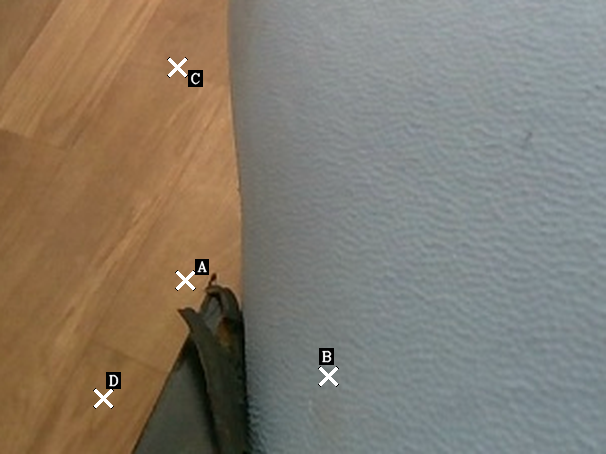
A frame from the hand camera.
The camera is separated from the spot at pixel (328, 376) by 2.7 in.
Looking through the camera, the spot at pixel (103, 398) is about 22.5 in away.
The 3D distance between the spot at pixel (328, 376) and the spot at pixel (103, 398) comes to 21.1 in.
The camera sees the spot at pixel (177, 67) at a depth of 27.1 in.
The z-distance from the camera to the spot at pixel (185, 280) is 23.4 in.
